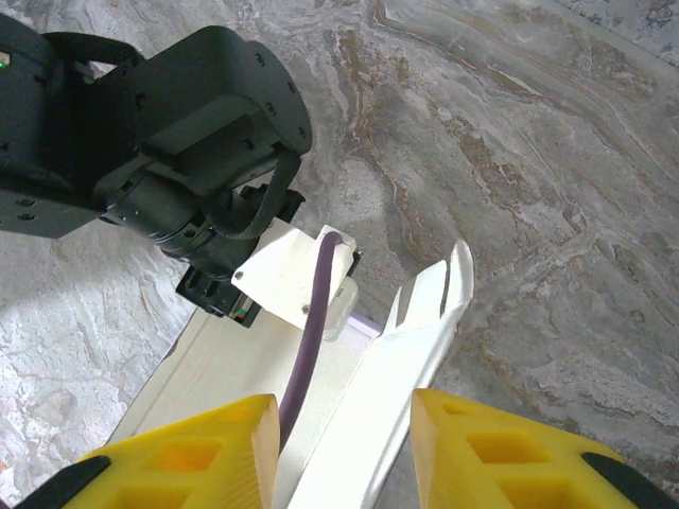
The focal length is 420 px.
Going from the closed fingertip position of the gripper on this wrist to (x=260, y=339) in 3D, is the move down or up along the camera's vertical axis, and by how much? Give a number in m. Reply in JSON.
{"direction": "down", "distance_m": 0.039}

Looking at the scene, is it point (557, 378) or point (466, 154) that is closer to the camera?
point (557, 378)

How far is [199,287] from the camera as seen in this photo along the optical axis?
292 mm

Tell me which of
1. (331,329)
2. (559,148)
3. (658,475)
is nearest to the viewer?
(331,329)

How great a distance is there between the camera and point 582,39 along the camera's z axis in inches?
18.21

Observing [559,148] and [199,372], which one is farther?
[559,148]

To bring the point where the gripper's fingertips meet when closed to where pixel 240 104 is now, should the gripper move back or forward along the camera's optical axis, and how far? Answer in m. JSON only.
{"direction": "forward", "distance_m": 0.076}

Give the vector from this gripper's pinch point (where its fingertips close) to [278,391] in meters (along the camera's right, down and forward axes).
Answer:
(-0.054, 0.081, 0.257)

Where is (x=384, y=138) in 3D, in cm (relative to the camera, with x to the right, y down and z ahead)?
(4.4, -11.8, 42.0)

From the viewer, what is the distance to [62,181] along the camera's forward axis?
0.542ft

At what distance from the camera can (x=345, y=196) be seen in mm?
402

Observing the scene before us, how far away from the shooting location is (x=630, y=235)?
399mm

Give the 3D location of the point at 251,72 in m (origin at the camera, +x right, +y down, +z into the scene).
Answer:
(-0.038, -0.079, 0.178)

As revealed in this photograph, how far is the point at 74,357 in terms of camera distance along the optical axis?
353 millimetres

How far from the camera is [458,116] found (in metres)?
0.430

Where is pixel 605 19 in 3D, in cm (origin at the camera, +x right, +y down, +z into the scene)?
(30.4, -27.1, 47.2)

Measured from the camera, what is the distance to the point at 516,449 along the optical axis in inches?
2.81

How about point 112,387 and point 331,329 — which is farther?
point 112,387

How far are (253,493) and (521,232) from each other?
1.256 ft

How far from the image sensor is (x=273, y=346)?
0.361m

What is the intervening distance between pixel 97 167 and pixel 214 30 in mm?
79

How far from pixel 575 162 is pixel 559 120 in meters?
0.050

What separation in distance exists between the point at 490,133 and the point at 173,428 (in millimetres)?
427

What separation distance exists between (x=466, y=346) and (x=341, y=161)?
0.211 metres

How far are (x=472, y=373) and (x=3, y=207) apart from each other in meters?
0.340

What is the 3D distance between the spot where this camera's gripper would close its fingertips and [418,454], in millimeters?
18

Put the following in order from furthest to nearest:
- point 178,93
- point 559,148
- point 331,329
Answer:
point 559,148 > point 331,329 > point 178,93
